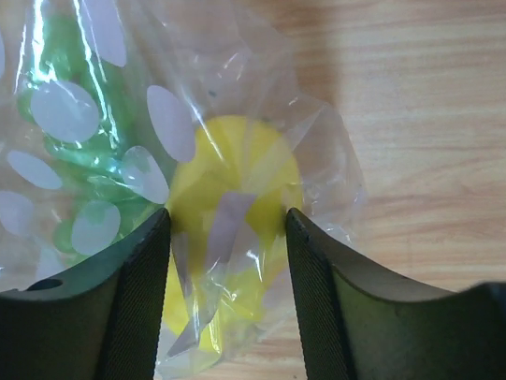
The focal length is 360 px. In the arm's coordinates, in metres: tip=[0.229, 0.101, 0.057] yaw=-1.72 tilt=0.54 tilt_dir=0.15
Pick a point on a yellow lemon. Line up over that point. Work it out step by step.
Yellow lemon: pixel (243, 157)
Spot straight below the gripper: (229, 222)
Error right in the image ~ 0.005 m
Error up in the image ~ 0.027 m
Image right, in the arm's axes = (cos(yaw), sin(yaw)) = (cos(-1.72), sin(-1.72)) = (-0.149, -0.989)
Image up, in the arm's axes = (-sin(yaw), cos(yaw)) = (0.989, -0.149)
Move = error right * image right + error up * image up = 0.005 * (-0.149, -0.989) + 0.027 * (0.989, -0.149) = (0.026, -0.009) m
Target = tip + move = (0.229, 0.101) + (0.026, -0.009) = (0.255, 0.092) m
Distance to move = sqrt(0.026**2 + (-0.009)**2) = 0.028 m
Lined up before moving (within 0.02 m)? 0.028 >= 0.02, so no
